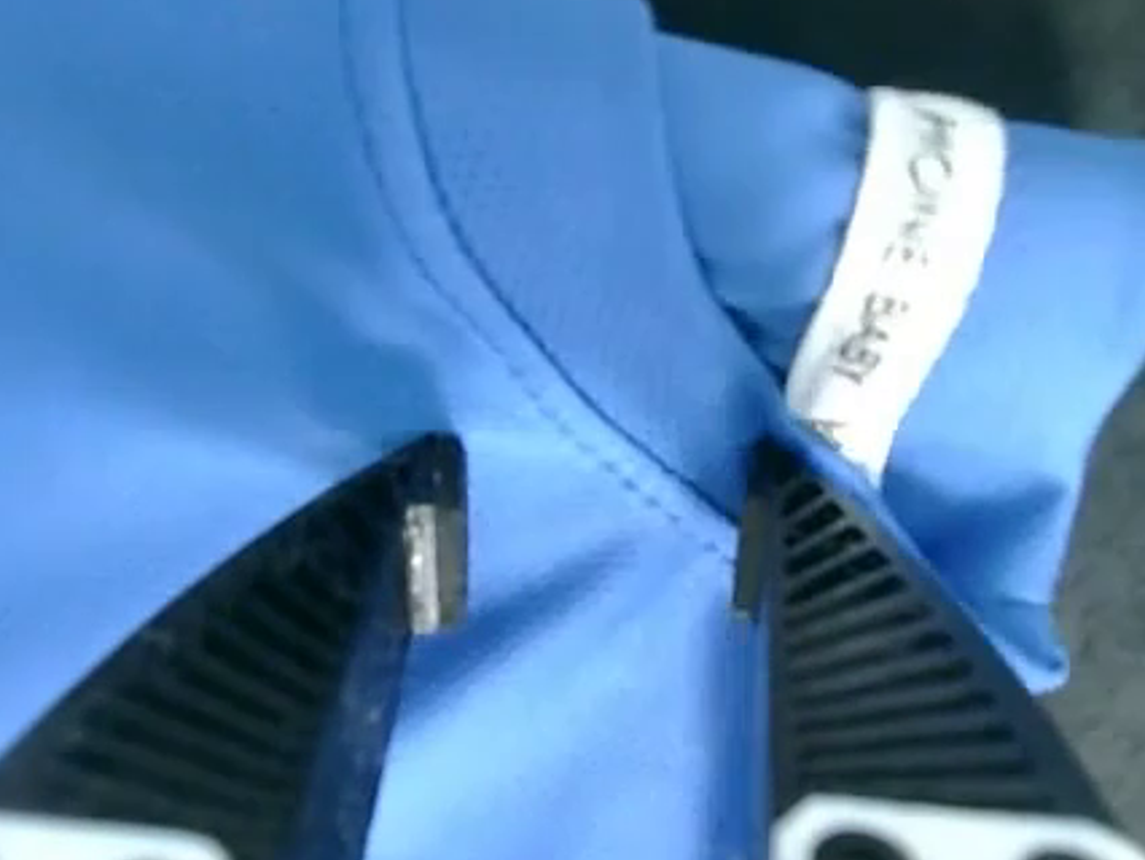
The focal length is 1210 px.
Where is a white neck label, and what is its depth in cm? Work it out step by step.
Location: (893, 288)
Endpoints: (846, 457), (950, 98)
Size in pixels = sqrt((950 - 846)^2 + (457 - 98)^2) = 374 px
Real size ≈ 3.6 cm
Depth = focal length * real size / size in pixels = 1210 * 3.6 / 374 = 11.6 cm
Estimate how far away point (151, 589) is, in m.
0.130
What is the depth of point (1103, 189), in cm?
11.5
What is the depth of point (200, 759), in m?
0.088
